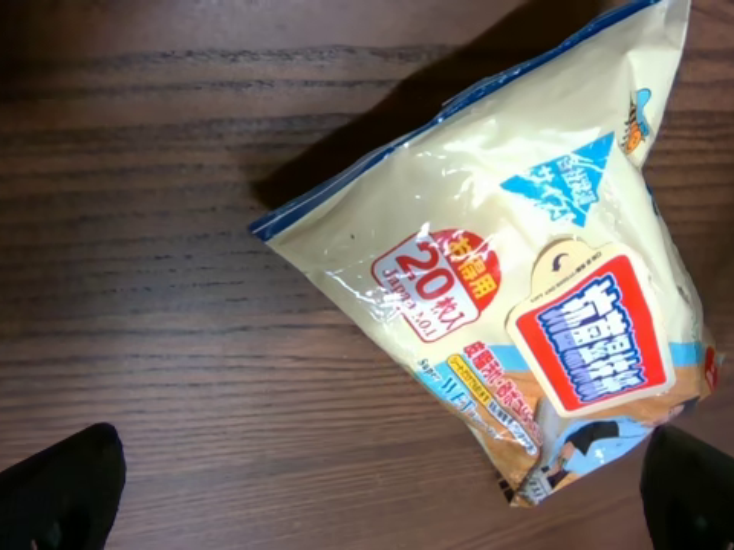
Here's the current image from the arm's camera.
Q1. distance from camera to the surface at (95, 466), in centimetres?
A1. It's about 8.8 centimetres away.

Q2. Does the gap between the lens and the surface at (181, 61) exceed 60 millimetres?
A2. yes

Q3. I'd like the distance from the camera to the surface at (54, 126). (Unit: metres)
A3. Close to 0.120 metres.

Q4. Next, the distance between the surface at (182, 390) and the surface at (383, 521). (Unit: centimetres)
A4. Just about 14.4 centimetres.

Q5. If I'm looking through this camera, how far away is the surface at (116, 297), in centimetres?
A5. The surface at (116, 297) sits about 14.7 centimetres away.

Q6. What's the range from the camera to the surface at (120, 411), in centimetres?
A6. Approximately 16.7 centimetres.

